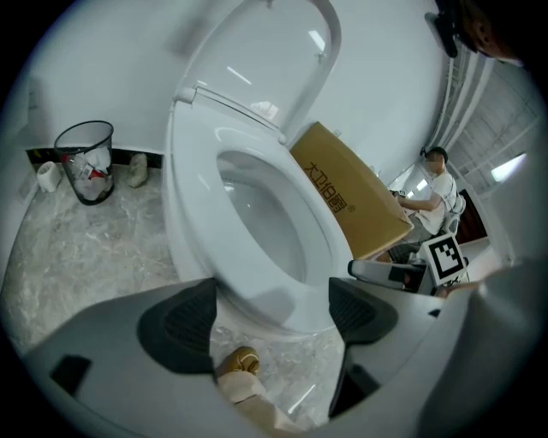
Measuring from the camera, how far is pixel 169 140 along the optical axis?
0.358ft

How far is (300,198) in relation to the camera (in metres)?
0.34

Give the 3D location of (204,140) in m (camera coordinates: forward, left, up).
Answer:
(0.133, 0.084, 0.095)

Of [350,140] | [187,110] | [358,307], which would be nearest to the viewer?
[358,307]

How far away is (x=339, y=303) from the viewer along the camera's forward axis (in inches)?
2.72

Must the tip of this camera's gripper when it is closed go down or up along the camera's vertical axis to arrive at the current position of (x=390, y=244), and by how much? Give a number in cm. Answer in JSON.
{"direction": "down", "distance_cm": 6.4}

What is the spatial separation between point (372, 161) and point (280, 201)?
176.4 centimetres

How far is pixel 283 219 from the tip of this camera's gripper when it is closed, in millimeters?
268

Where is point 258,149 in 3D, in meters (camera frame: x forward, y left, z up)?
(0.297, 0.038, 0.171)

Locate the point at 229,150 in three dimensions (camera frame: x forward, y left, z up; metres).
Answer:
(0.161, 0.061, 0.094)

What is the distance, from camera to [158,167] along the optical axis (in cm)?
55.3

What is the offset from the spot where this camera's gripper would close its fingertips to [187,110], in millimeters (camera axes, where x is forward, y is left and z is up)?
(26, 135, 211)

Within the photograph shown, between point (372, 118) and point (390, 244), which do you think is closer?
point (390, 244)

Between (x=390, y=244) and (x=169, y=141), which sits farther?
(x=390, y=244)

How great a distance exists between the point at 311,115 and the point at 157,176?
94.1 cm

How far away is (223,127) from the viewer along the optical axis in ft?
0.54

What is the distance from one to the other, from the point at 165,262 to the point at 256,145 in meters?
0.51

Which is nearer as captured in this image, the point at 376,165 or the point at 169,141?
the point at 169,141

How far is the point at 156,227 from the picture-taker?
423 millimetres

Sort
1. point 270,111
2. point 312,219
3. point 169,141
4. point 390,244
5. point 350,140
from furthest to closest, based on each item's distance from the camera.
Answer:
point 350,140
point 390,244
point 270,111
point 312,219
point 169,141

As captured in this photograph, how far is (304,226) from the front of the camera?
328 mm

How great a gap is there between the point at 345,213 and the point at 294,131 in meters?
0.43

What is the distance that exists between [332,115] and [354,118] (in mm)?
251

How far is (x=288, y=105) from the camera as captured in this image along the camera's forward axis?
0.37m

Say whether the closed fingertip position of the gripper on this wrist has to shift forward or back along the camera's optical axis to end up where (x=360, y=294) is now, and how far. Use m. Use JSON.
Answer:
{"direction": "back", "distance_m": 0.055}

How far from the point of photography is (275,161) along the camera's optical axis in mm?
333

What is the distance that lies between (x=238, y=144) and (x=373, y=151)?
5.789 feet
